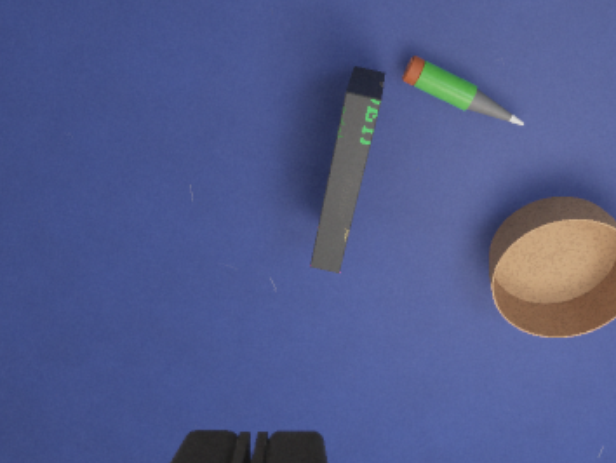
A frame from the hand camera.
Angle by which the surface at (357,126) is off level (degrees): 0
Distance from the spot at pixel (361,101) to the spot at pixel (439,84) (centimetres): 7.1
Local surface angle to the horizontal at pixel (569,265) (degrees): 0
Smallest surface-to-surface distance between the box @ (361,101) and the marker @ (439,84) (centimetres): 1.2
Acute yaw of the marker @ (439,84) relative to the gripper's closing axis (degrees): 23
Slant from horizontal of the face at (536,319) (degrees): 87
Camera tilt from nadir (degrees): 30
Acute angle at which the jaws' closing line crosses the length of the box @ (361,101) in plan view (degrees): 80
